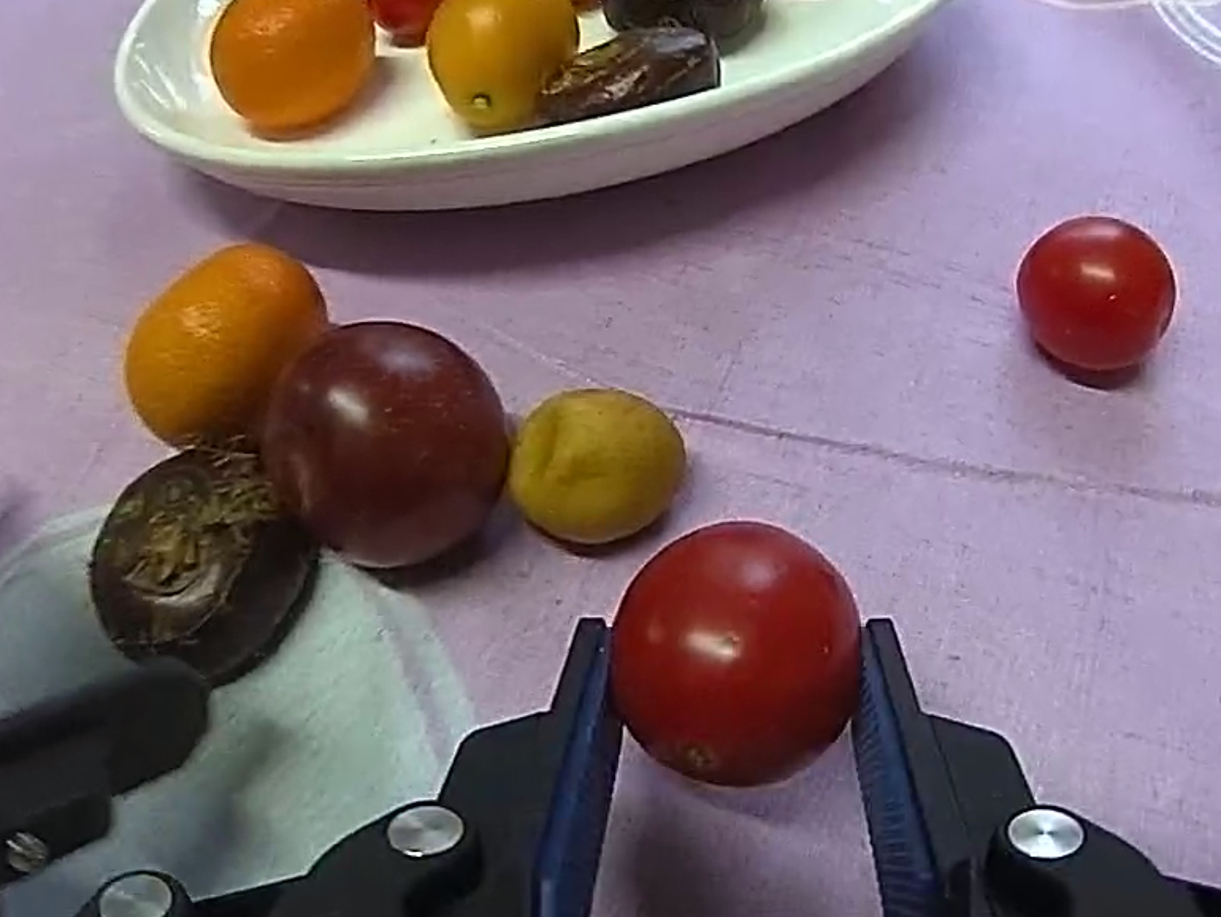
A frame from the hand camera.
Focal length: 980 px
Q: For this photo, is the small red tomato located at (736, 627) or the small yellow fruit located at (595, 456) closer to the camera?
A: small red tomato
